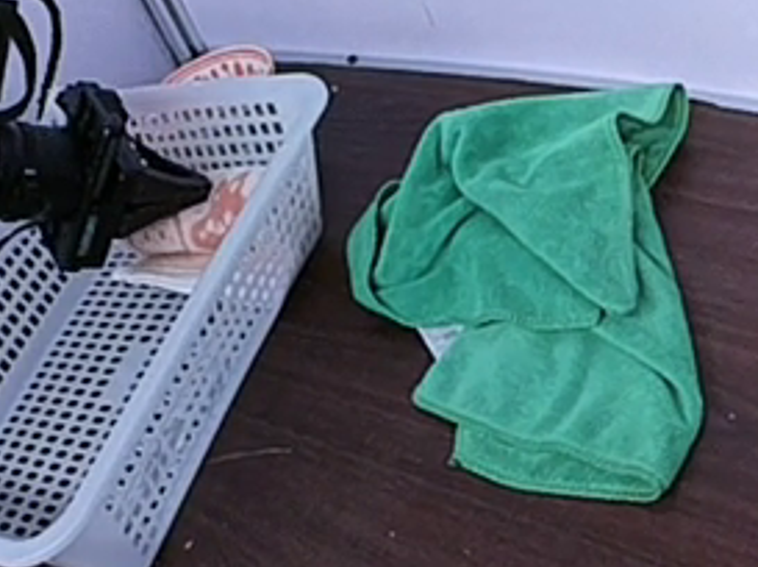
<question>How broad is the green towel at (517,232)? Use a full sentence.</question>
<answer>Side to side, the width of the green towel at (517,232) is about 18.0 cm.</answer>
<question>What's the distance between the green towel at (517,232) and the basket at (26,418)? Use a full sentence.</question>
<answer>The estimated distance from the basket at (26,418) to the green towel at (517,232) is 35.2 cm.</answer>
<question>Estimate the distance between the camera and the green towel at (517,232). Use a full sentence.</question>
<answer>The z-distance from the camera to the green towel at (517,232) is 51.8 cm.</answer>
